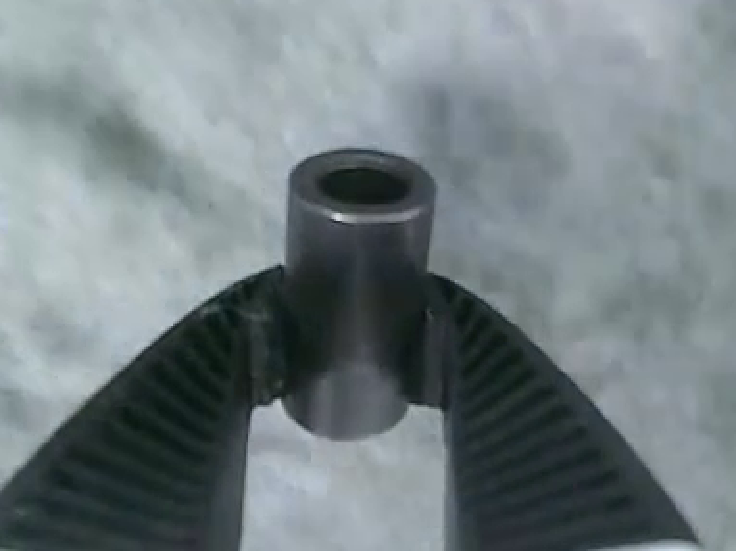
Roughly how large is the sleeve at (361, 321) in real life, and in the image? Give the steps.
True size ~ 4.0 cm
Opposite edges: (361, 150), (361, 436)
Size in pixels = 436 - 150 = 286 px
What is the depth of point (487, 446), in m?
0.095
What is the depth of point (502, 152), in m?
0.140
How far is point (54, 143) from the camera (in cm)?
13.6
